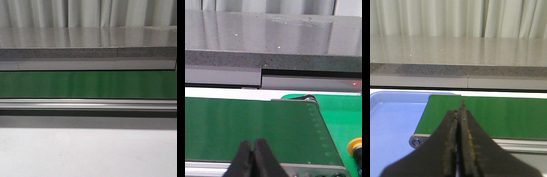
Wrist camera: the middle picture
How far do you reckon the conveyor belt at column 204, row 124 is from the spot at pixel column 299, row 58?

Around 12 inches.

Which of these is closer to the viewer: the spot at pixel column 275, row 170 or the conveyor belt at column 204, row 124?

The closer one is the spot at pixel column 275, row 170.

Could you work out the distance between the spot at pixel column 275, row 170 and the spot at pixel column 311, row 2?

It comes to 45 inches.

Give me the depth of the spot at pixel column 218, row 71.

23 inches or so.

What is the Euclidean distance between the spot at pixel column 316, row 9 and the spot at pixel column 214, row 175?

Looks like 40 inches.

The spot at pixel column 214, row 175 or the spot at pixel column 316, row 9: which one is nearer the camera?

The spot at pixel column 214, row 175 is closest.

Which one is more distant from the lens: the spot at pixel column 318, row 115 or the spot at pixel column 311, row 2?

The spot at pixel column 311, row 2 is farther.

